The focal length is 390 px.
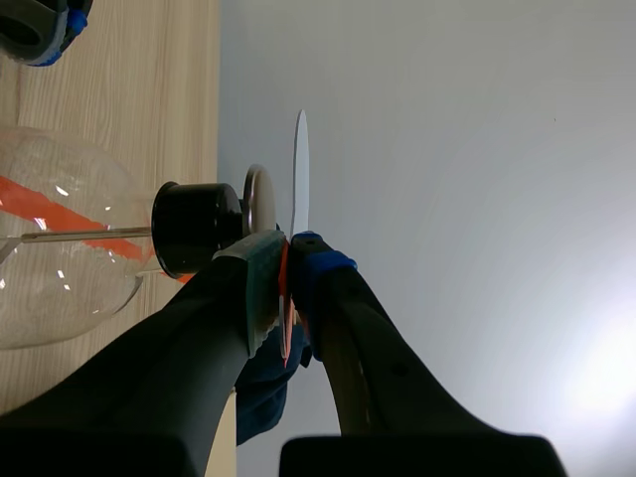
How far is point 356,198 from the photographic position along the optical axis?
1.12 m

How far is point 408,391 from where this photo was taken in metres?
0.06

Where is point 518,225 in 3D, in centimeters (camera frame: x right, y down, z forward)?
(59.3, -3.5, 118.2)

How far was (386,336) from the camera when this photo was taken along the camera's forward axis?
7.5 centimetres

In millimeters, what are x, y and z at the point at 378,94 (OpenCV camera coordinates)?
(139, -366, 1003)

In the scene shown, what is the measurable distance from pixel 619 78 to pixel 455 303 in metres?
0.79

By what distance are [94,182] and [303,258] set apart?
0.27 m

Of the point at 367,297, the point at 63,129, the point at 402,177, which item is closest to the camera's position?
the point at 367,297

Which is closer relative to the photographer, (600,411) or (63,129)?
(63,129)

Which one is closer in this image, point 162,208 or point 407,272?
point 162,208

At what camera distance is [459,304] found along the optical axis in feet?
4.32

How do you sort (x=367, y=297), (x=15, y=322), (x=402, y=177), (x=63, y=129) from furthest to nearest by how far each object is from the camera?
(x=402, y=177)
(x=63, y=129)
(x=15, y=322)
(x=367, y=297)

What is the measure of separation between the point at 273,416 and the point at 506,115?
36.94 inches

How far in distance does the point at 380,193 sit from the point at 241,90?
46.4 cm

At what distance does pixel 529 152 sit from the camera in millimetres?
1083

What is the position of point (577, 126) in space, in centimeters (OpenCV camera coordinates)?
(70.0, -30.3, 105.9)

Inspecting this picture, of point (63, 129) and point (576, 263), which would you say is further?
point (576, 263)

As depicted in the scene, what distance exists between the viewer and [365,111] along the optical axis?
40.14 inches

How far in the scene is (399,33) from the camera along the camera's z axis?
0.94 metres

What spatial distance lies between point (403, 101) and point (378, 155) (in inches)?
6.07

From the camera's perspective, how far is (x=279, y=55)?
3.116 feet

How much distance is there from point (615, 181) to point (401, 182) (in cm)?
63.8

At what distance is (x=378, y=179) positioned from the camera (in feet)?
3.62
